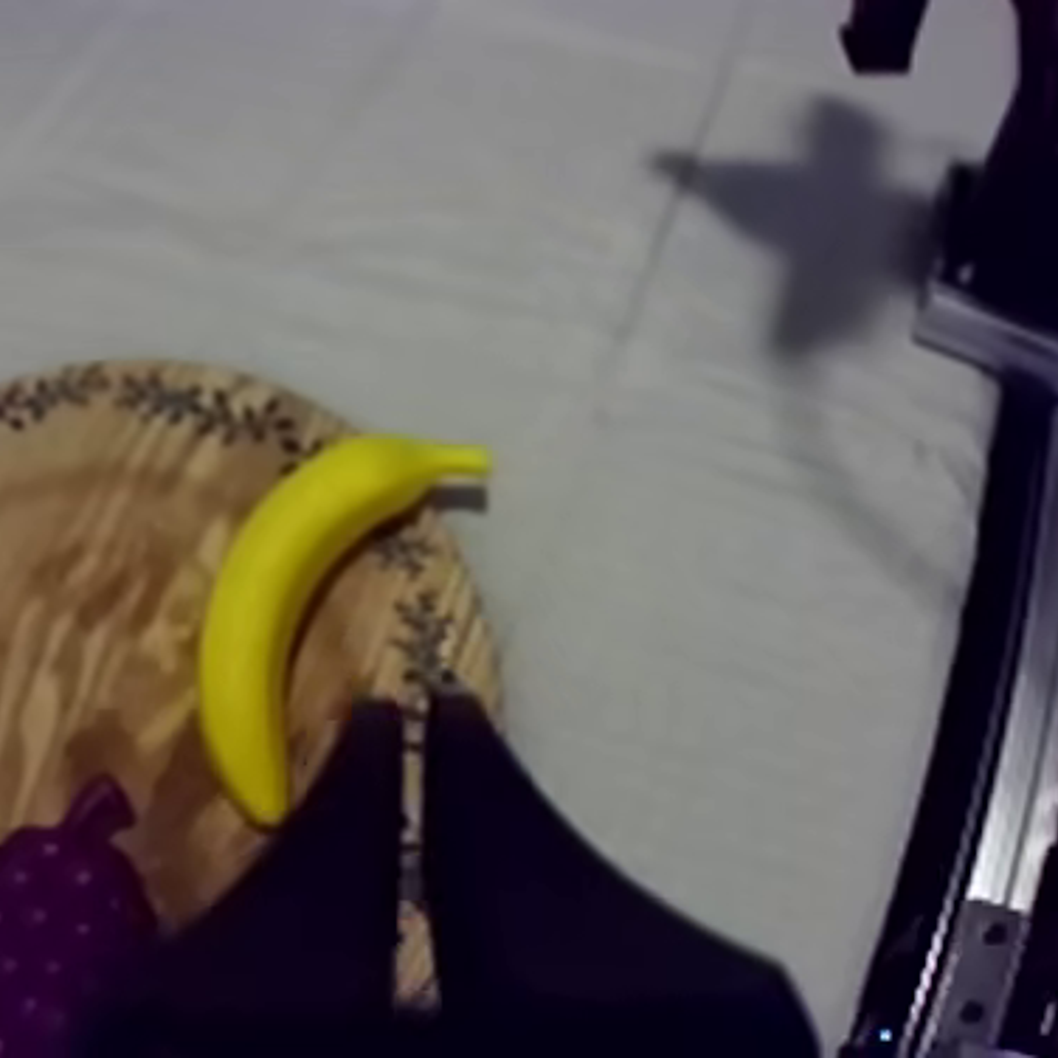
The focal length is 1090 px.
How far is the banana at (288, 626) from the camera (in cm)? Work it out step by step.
True size ≈ 13.7 cm
Opposite edges: (211, 758), (400, 438)
Size in the image = √((400 - 211)² + (758 - 438)²) = 372 px
Depth = focal length · true size / size in the image = 1090 · 13.7 / 372 = 40.1 cm
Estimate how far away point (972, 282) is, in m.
0.41
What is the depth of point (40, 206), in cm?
54.2
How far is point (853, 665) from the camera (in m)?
0.39
